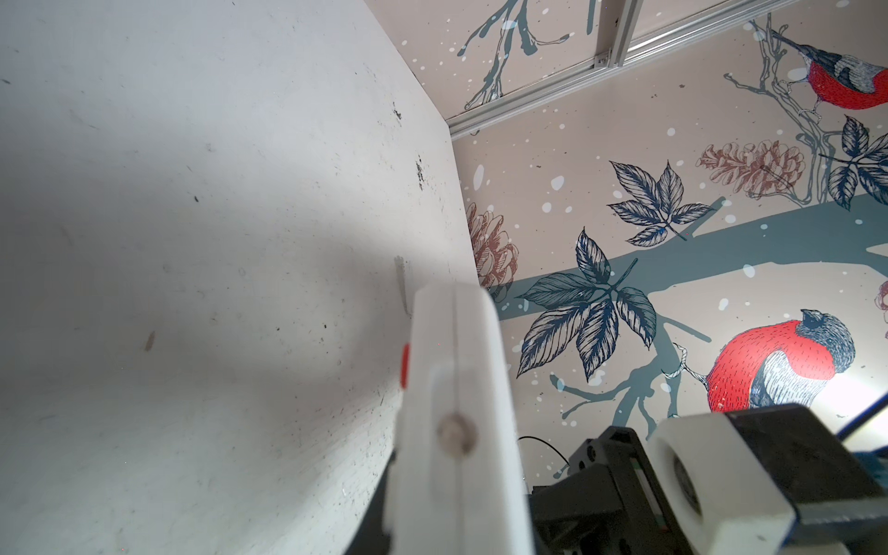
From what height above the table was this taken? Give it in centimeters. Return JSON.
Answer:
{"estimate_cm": 16.9}
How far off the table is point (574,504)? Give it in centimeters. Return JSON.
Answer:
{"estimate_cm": 15.6}
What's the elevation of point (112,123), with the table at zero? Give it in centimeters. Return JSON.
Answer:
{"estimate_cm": 0.0}
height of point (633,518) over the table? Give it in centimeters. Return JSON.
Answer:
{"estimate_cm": 18.1}
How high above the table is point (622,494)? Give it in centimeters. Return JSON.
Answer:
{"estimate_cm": 17.9}
